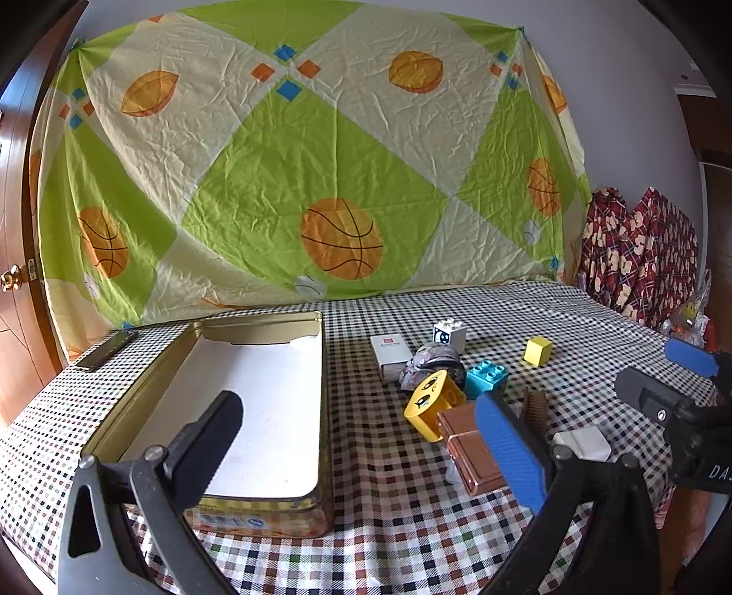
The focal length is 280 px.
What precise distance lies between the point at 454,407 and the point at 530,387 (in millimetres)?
127

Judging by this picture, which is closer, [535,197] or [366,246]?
[366,246]

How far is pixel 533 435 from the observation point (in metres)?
0.07

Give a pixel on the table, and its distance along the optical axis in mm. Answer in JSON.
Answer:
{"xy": [412, 539], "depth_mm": 128}

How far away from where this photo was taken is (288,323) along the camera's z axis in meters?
0.38

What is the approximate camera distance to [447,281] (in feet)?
1.95

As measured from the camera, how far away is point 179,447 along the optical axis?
0.07m

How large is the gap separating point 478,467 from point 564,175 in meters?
0.84

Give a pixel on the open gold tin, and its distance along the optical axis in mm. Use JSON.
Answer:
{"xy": [320, 412], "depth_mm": 188}

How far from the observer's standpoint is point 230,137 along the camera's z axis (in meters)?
0.39

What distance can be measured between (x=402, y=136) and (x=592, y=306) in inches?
21.87

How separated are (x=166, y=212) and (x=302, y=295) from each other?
331 mm

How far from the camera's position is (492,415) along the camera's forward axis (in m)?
0.09

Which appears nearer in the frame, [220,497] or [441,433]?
[220,497]

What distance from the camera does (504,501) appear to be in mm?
142

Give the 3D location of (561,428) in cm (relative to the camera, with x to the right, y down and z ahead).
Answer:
(19.1, 10.8, 19.5)

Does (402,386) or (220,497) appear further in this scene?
(402,386)

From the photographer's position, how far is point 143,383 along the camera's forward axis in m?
0.22

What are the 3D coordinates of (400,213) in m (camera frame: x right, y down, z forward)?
(0.083, -0.193, 0.515)
